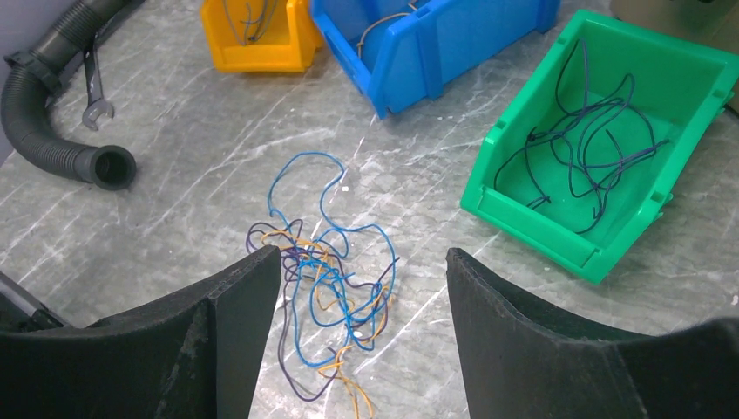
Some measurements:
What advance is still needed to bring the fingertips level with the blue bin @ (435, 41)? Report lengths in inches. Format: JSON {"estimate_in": 9.5}
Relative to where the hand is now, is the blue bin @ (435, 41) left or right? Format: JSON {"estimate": "right"}
